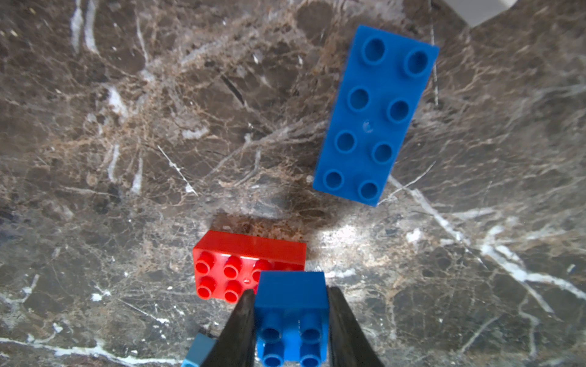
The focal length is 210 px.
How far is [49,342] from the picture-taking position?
0.189 m

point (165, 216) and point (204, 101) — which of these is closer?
point (204, 101)

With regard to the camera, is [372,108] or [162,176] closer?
[372,108]

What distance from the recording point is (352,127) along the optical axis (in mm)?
88

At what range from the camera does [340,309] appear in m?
0.079

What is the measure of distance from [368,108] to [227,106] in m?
0.071

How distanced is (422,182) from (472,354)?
0.415 feet

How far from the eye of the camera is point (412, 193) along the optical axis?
0.113 m

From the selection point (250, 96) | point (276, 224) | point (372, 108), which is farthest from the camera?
point (276, 224)

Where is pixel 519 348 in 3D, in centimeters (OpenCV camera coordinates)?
(15.0, 10.2, 13.5)

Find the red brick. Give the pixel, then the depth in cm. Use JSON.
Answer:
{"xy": [228, 273], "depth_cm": 11.5}

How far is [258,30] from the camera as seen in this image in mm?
98

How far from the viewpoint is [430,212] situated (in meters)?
0.115

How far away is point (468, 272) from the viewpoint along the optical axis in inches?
4.84

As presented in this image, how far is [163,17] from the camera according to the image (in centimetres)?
10.0

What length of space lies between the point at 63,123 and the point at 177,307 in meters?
0.136

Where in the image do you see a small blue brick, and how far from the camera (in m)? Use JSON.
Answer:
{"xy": [291, 330], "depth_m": 0.086}

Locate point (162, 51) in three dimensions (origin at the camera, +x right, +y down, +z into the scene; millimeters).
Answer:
(-66, -63, 105)

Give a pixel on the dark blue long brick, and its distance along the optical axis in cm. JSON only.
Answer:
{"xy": [375, 117], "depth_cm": 8.5}

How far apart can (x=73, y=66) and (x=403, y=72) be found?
0.167 metres
